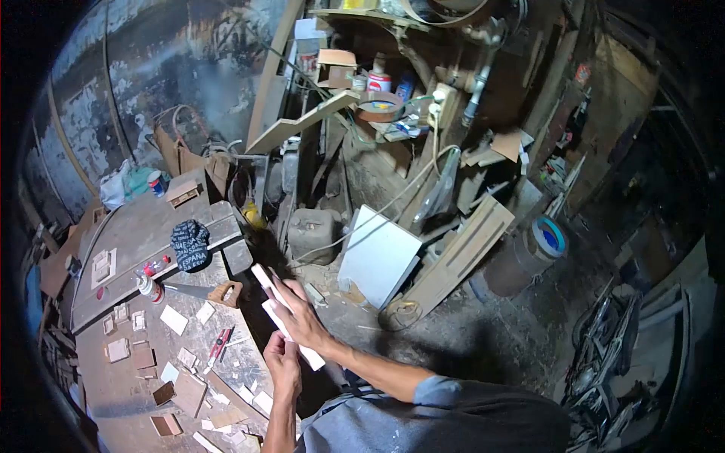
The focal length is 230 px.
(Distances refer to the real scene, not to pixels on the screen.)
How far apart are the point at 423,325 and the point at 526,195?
166.6 centimetres

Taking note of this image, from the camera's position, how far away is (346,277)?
1.599 meters

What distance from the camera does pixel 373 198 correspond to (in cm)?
159.3

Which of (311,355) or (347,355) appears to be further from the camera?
(311,355)

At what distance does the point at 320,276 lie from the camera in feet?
5.627

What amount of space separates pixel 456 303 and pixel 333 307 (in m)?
0.991

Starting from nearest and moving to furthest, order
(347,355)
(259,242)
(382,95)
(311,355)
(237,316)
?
(347,355)
(311,355)
(237,316)
(382,95)
(259,242)

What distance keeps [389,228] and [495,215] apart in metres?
0.627

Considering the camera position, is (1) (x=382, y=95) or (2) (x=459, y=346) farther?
(2) (x=459, y=346)

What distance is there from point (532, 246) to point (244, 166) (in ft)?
7.382

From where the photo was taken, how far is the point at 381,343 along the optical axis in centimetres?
150.1

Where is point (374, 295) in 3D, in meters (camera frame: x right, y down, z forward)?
(0.026, 0.489, 1.552)

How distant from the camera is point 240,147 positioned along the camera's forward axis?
2.085 meters

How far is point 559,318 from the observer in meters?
1.921

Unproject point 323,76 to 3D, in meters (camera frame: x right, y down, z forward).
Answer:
(-0.247, -0.781, 1.021)

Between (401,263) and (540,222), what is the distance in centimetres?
114.8

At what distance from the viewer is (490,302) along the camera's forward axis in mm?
1809

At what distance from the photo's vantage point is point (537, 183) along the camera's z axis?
186.0cm

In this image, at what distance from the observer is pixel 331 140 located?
1594mm

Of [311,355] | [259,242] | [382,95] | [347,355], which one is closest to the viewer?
[347,355]

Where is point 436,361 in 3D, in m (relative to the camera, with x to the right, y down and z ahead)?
(0.465, 0.970, 1.398)

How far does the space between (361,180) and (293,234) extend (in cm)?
59.8

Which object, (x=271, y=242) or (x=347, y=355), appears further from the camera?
(x=271, y=242)
